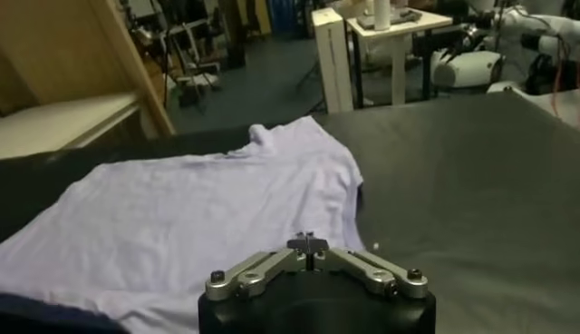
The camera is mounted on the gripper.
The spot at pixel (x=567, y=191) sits 33.2 centimeters from the camera.
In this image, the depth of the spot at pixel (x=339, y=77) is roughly 131.5 centimeters.
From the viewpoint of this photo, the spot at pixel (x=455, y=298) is 25.6 centimeters away.
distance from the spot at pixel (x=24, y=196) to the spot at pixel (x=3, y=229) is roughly 11.2 centimeters
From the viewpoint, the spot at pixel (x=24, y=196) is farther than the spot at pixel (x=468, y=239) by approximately 29.0 centimeters.
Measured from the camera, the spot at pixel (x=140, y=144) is 71.1 centimeters away.
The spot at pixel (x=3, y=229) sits 50.5 centimeters from the camera.
